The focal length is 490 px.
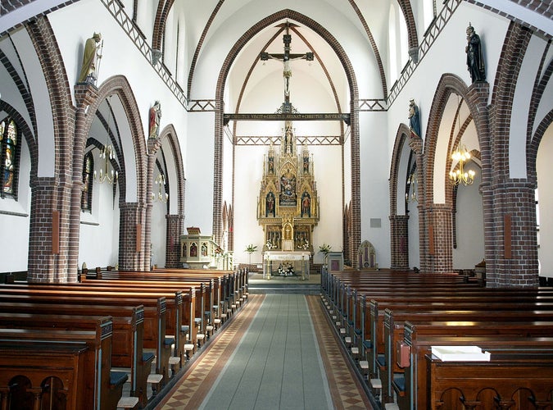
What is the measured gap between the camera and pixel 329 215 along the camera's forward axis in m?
27.6

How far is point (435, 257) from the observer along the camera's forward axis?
14.6m

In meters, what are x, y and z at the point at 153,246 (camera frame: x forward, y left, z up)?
(23.55, 5.95, -2.00)

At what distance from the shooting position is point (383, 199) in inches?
827

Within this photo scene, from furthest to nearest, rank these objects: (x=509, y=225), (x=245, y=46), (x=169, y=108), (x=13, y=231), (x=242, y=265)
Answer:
(x=242, y=265) → (x=245, y=46) → (x=169, y=108) → (x=13, y=231) → (x=509, y=225)

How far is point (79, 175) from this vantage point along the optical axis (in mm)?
10539

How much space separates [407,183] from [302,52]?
957 cm

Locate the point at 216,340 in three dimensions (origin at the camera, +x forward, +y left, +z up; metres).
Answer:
(9.34, 1.15, -2.60)

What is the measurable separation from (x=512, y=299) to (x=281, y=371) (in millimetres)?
3469

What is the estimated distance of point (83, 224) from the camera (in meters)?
19.3

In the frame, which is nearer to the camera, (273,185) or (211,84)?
(211,84)

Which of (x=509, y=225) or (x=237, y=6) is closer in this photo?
(x=509, y=225)

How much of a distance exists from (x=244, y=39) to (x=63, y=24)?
1241 cm

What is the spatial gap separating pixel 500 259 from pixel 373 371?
16.8 ft

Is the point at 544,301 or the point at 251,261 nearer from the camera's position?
the point at 544,301

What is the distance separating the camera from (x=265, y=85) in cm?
2820

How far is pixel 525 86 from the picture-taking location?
9.52m

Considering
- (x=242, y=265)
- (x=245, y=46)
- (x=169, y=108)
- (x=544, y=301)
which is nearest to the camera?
(x=544, y=301)

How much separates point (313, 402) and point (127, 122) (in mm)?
11220

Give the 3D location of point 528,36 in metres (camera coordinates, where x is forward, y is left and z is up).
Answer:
(8.92, -4.62, 3.09)

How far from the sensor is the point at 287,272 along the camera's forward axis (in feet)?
74.6

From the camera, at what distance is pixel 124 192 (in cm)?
1527

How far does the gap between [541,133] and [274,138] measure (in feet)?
59.6
